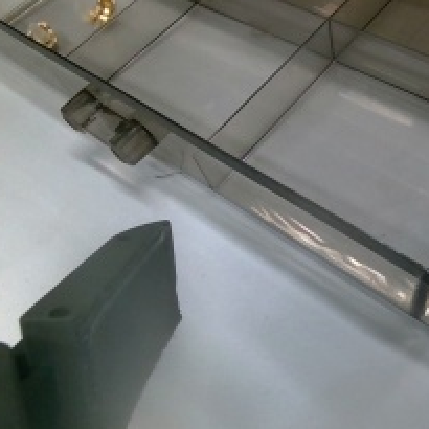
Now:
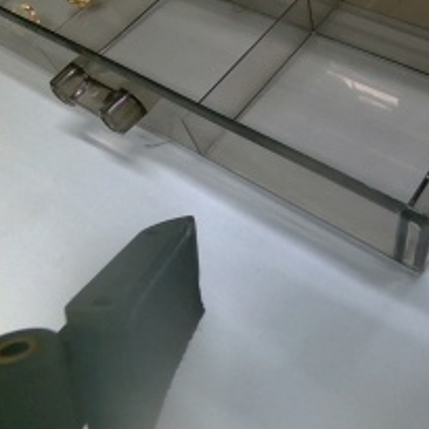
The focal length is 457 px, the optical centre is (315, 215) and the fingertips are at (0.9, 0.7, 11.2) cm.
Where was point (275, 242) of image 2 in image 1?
[285, 286]
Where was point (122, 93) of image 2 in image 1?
[133, 123]
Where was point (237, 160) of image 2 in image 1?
[249, 198]
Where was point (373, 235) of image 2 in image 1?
[389, 288]
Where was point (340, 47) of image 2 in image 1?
[361, 77]
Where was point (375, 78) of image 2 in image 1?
[397, 113]
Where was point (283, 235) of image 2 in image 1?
[293, 280]
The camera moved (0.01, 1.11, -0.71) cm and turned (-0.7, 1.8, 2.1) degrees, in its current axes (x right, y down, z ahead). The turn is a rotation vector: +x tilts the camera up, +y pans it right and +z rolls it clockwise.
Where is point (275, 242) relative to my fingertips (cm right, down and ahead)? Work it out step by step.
In image 1: (285, 286)
Lens distortion: small
Without the rotation = (285, 286) rotated by (0.7, -1.8, -2.1) degrees = (273, 282)
Disparity in y = 282 − 242 = 40 px
Pixels from centre = 282 − 215 = 67 px
Depth = (focal length × move down − pixels from centre × move ahead) / disparity = (457 × 1.11 − 67 × (-0.71)) / 40 = (507.27 − (-47.57)) / 40 = 554.84 / 40 = 13.9 cm
Right of the camera = (x − centre x) × depth / focal length = (275 − 315) × 13.9 / 457 = -1.2 cm
Down from the camera = (y − centre y) × depth / focal length = (242 − 215) × 13.9 / 457 = 0.8 cm
Offset = (right, down, depth) − fingertips = (-1.2, 0.8, 13.9) − (0.9, 0.7, 11.2) = (-2.1, 0.1, 2.7) cm
Between the fingers? no
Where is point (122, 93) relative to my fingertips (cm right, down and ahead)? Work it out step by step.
In image 1: (133, 123)
Lens distortion: small
Without the rotation = (133, 123) rotated by (0.7, -1.8, -2.1) degrees = (112, 123)
Disparity in y = 123 − 93 = 30 px
Pixels from centre = 123 − 215 = -92 px
Depth = (focal length × move down − pixels from centre × move ahead) / disparity = (457 × 1.11 − (-92) × (-0.71)) / 30 = (507.27 − 65.32) / 30 = 441.95 / 30 = 14.7 cm
Right of the camera = (x − centre x) × depth / focal length = (122 − 315) × 14.7 / 457 = -6.2 cm
Down from the camera = (y − centre y) × depth / focal length = (93 − 215) × 14.7 / 457 = -3.9 cm
Offset = (right, down, depth) − fingertips = (-6.2, -3.9, 14.7) − (0.9, 0.7, 11.2) = (-7.1, -4.6, 3.5) cm
Between the fingers? no
